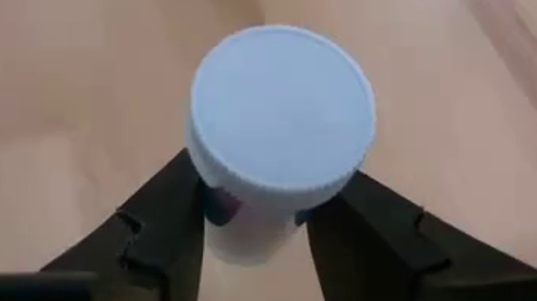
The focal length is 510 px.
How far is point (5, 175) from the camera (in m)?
0.182
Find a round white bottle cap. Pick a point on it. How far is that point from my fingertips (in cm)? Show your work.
Where the fingertips would meet: at (260, 168), depth ≈ 10.9 cm
Round white bottle cap: at (283, 99), depth ≈ 7.5 cm
Forward = object depth − fingertip depth = 7.5 − 10.9 = -3.4 cm
Right of the fingertips ≈ 0.0 cm
Down from the fingertips ≈ -1.6 cm
Total distance = √(forward² + right² + down²) = √((-3.4)² + 0.0² + (-1.6)²) = 3.8 cm
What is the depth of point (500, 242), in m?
0.195
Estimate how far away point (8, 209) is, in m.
0.176
